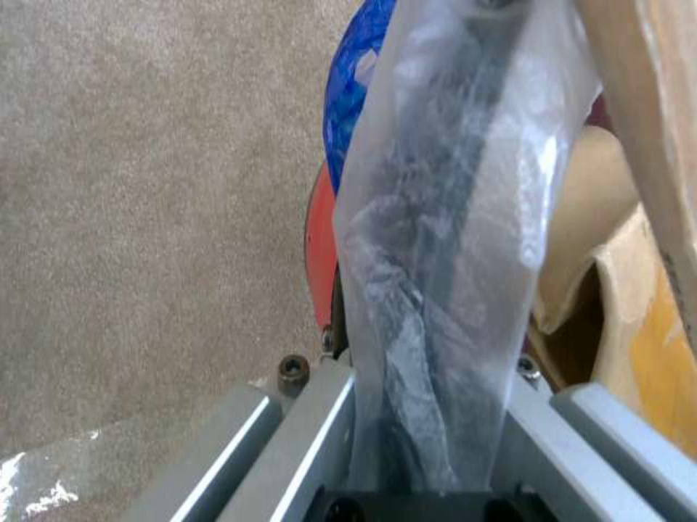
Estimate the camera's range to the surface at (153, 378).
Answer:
0.344 m
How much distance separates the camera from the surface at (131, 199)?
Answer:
0.366 m
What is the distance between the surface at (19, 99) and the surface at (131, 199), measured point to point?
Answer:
0.128 m
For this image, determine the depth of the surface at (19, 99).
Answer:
0.352 m
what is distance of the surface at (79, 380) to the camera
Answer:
0.330 m
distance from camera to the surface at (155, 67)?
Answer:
0.383 m
